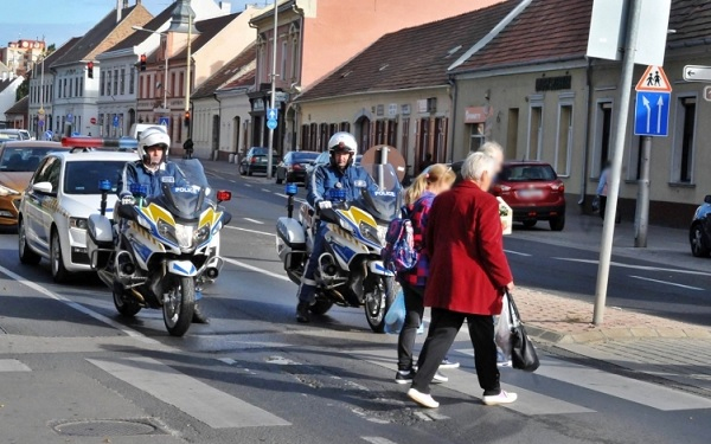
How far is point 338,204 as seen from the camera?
41.8ft

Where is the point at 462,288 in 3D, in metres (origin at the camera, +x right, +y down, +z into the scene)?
(0.69, 0.43, 8.69)

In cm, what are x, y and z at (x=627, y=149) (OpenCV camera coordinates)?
(764, -203, 3806)

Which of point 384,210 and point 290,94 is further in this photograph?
point 290,94

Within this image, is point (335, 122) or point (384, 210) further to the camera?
point (335, 122)

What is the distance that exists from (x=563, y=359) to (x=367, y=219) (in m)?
2.26

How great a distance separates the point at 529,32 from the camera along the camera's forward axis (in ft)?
151

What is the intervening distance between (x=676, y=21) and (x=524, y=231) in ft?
25.9

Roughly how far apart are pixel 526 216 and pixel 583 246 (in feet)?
15.2

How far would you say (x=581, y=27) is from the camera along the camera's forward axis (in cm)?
4166

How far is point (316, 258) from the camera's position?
12898mm

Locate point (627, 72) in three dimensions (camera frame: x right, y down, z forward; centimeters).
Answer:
(262, -144, 1304)

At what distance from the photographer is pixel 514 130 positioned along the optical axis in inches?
1801

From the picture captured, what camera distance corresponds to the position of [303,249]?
45.6 feet

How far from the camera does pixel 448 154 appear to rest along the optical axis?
5128 cm

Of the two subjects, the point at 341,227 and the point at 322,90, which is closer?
the point at 341,227

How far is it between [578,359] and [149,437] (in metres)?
4.90

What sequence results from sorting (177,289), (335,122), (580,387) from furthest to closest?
(335,122) → (177,289) → (580,387)

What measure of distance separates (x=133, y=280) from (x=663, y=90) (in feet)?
21.6

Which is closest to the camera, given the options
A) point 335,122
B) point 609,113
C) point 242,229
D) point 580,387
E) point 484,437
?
point 484,437

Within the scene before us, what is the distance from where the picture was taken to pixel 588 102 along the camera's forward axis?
131 ft

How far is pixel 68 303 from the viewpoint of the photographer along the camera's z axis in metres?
14.1

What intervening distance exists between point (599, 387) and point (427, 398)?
1.77 metres
